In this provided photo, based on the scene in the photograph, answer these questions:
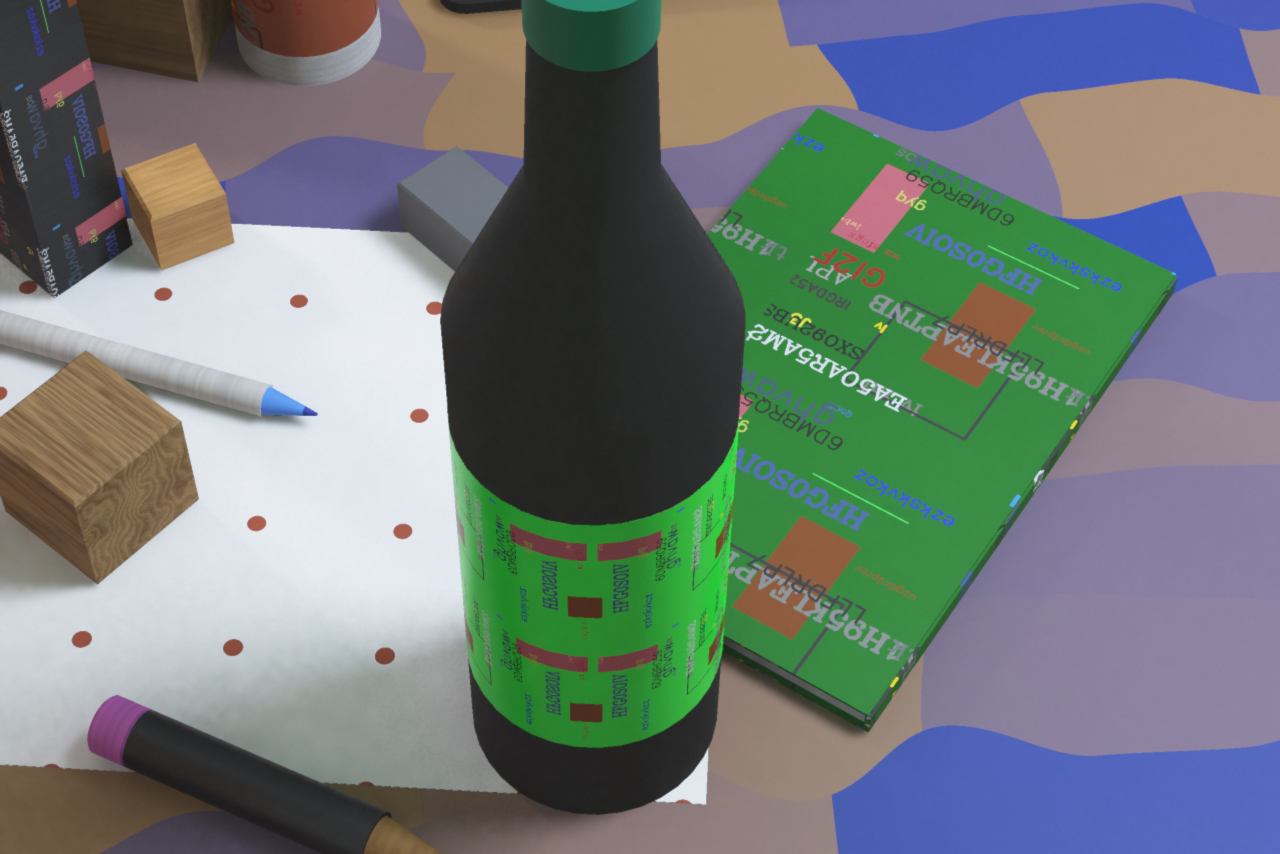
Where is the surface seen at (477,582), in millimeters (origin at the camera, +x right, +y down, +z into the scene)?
(-44, 42, 649)

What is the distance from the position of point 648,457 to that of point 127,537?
248mm

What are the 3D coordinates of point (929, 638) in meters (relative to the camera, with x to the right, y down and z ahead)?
(0.091, 0.066, 0.752)

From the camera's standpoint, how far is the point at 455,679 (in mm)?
747

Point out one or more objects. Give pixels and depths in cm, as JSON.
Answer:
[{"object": "cube", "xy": [178, 206], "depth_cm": 83.0}, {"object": "bottle", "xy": [593, 433], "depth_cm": 57.1}]

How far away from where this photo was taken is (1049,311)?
830mm

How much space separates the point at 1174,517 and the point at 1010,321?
0.296 feet

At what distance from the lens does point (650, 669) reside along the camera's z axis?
2.165ft

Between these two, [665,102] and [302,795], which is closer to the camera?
[302,795]

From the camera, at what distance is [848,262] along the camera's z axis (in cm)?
84.2

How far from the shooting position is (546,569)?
61.8 centimetres

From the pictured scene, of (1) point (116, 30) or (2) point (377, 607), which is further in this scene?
(1) point (116, 30)

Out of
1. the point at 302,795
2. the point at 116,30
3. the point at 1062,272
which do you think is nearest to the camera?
the point at 302,795

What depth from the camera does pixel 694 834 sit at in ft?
2.346

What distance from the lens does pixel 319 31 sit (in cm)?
88.7

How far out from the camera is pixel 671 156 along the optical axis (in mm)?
887

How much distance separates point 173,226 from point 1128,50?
37.1 cm

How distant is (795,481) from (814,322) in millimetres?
69
